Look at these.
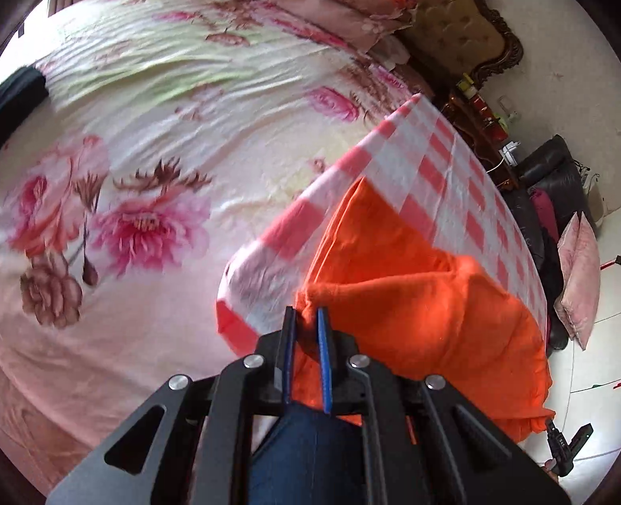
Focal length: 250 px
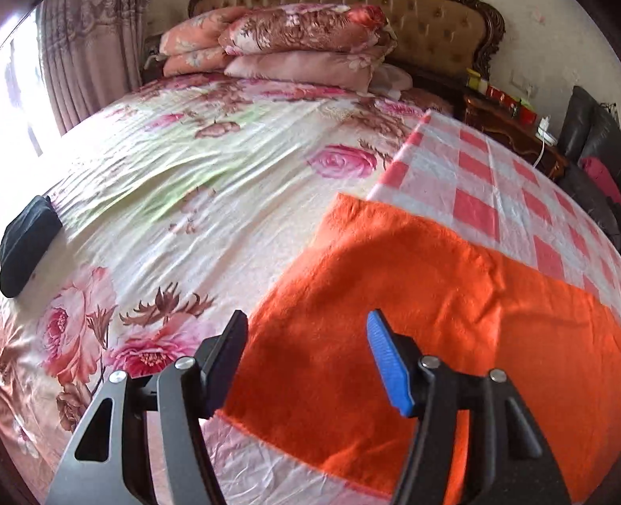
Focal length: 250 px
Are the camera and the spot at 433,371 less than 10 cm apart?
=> yep
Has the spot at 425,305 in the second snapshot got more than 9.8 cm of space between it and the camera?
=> yep
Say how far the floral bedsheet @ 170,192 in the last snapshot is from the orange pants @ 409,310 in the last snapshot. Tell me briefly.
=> Estimated: 41.9 cm.
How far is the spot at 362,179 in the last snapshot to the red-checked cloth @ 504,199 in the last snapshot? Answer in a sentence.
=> The distance is about 25.2 cm.
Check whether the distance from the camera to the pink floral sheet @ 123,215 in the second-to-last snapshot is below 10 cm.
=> nope
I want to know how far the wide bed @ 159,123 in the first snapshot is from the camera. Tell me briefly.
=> Roughly 28.1 cm from the viewpoint.
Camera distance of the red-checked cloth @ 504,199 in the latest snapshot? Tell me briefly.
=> Looks like 22.7 cm.
